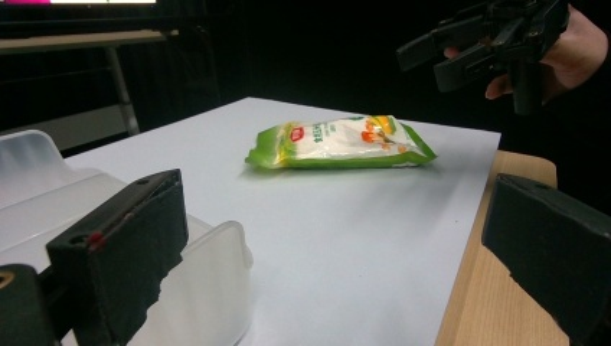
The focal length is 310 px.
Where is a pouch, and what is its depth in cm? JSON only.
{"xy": [343, 143], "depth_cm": 38.5}
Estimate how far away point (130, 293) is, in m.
0.062
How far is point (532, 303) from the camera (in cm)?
22.3
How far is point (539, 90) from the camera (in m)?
0.302
